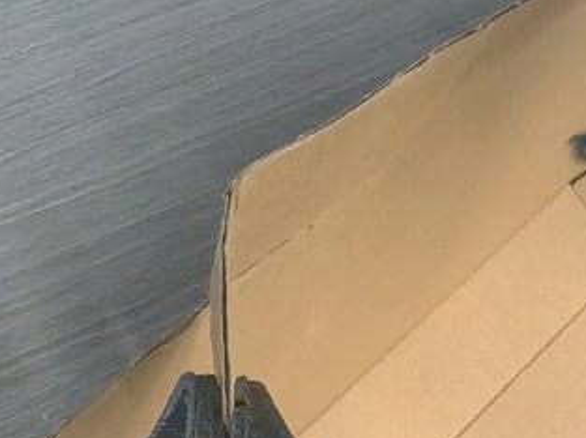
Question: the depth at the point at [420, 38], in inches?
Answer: Depth: 17.5 inches.

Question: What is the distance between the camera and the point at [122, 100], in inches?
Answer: Its depth is about 15.0 inches.

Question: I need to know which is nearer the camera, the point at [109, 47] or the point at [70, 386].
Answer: The point at [70, 386] is closer to the camera.

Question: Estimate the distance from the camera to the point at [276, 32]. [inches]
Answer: Maybe 16.5 inches.

